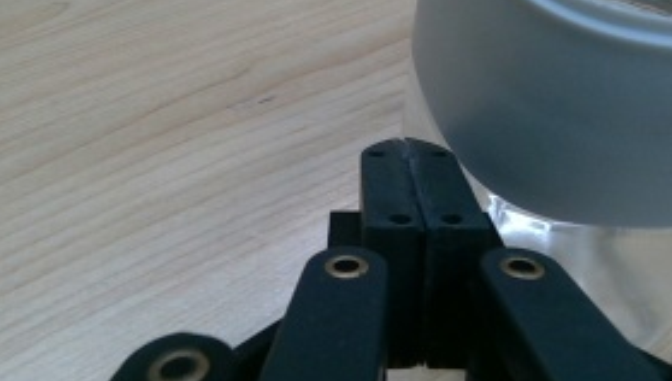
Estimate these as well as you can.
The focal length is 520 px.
Which object lies further away from the lens, the point at (384, 249) or the point at (179, 341)? the point at (384, 249)
How far does the camera sit from the point at (574, 329) (mm)? roughly 61mm
What's the 3D distance the point at (384, 249) to the point at (574, 329) (mm)? roughly 32mm
How far away does the point at (362, 321) sit from the point where this was shot (mm)? roughly 64mm
Camera distance of the point at (432, 182) (mm)? roughly 98mm
the camera and the point at (478, 338) less than 100mm apart? yep
